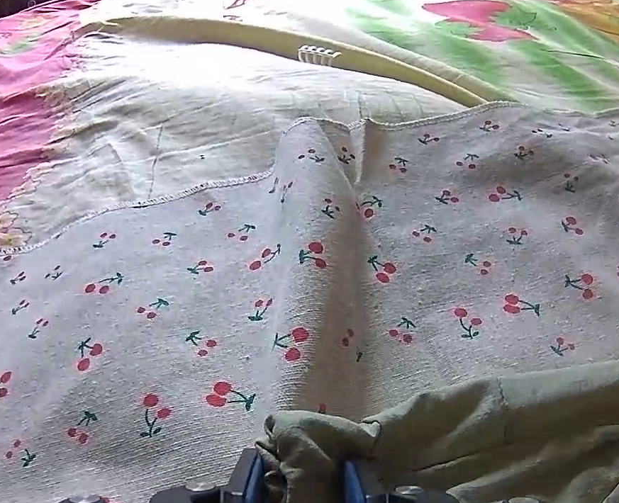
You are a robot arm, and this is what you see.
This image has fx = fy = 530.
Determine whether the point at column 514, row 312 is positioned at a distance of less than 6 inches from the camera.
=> Nope.
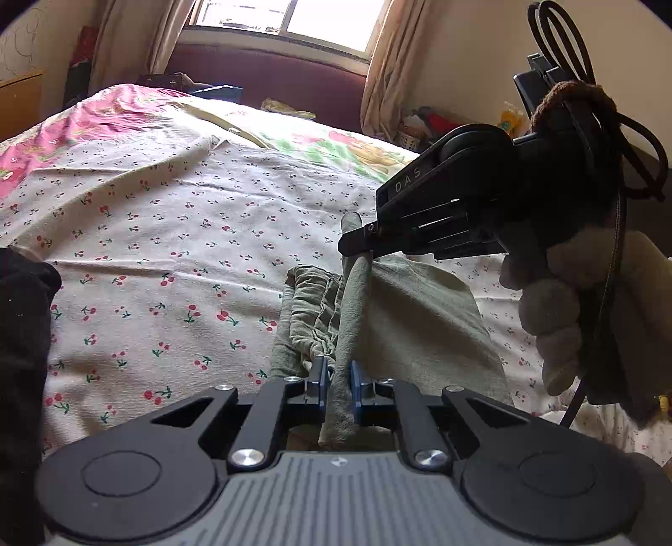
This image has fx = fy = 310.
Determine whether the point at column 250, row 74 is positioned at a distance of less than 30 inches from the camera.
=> Nope.
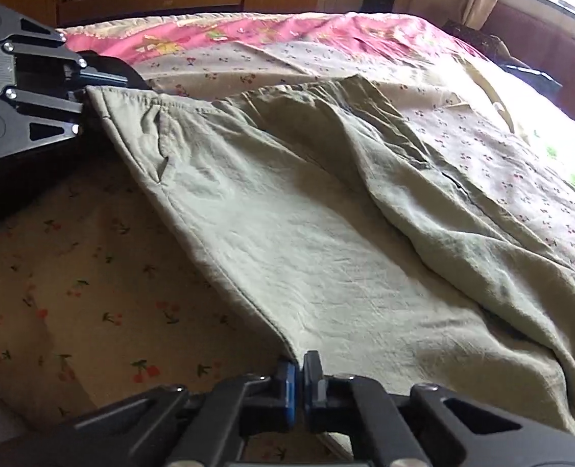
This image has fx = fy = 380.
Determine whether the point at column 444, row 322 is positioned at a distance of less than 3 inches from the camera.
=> Nope.
